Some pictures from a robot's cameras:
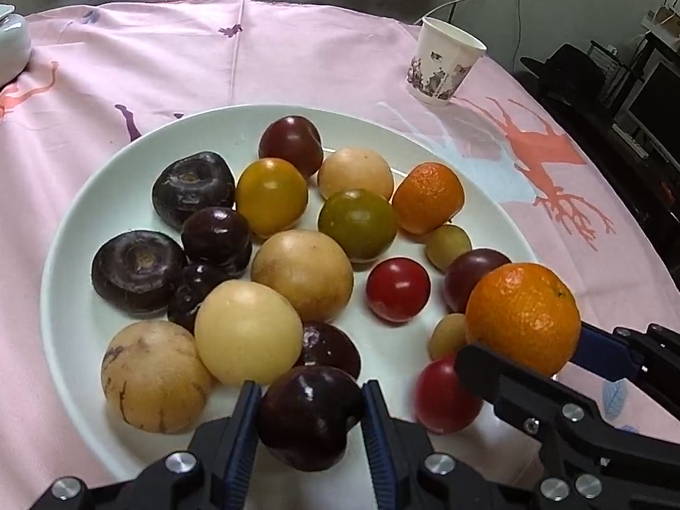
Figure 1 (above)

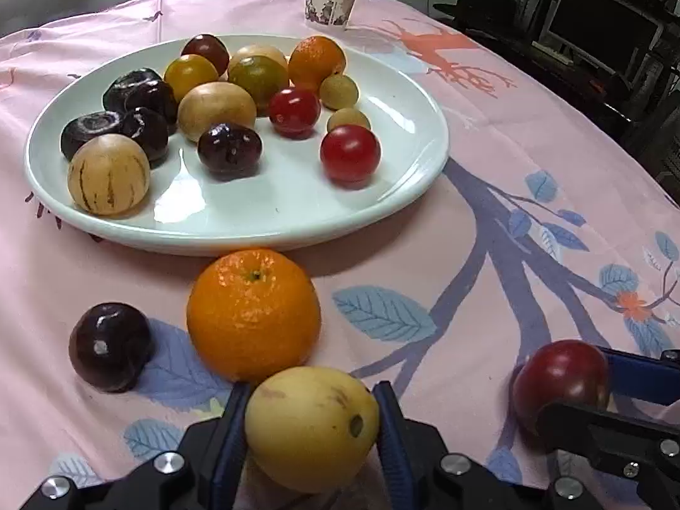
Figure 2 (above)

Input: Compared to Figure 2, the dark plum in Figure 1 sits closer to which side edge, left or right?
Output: Right.
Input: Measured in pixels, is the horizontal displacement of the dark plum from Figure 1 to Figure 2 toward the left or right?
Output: Left.
